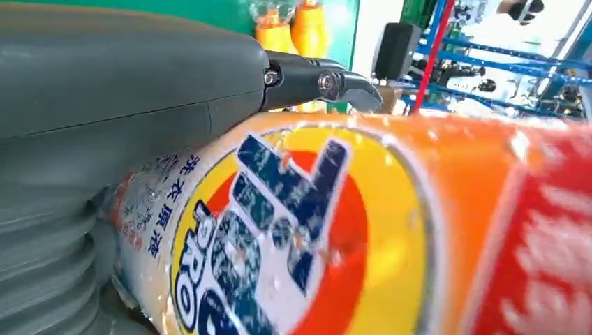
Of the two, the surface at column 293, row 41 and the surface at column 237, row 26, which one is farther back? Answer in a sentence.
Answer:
The surface at column 293, row 41 is deeper.
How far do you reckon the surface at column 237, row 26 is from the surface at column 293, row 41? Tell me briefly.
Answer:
123mm or so.
